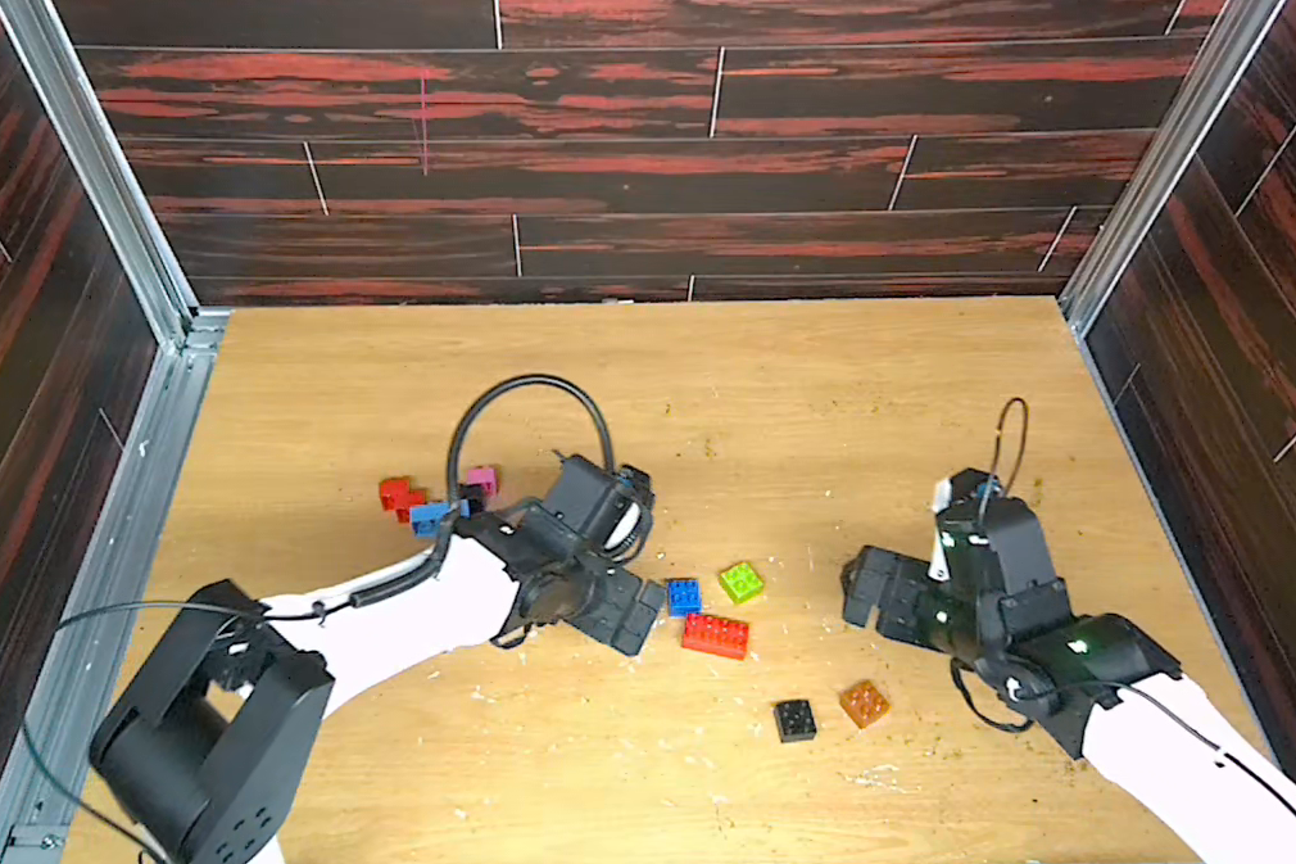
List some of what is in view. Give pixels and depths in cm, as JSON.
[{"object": "orange square lego brick", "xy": [861, 702], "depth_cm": 89.0}]
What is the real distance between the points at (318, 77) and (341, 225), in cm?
21.1
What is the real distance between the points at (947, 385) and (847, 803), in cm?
53.6
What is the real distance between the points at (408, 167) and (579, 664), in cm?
57.5
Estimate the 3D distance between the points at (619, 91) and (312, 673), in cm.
72.7
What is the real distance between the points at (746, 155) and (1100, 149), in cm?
40.2
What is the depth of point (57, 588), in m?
1.004
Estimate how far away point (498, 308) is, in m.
1.245
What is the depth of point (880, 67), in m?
0.971
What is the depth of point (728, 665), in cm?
92.4
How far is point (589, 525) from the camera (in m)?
0.717
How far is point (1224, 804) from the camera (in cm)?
48.7
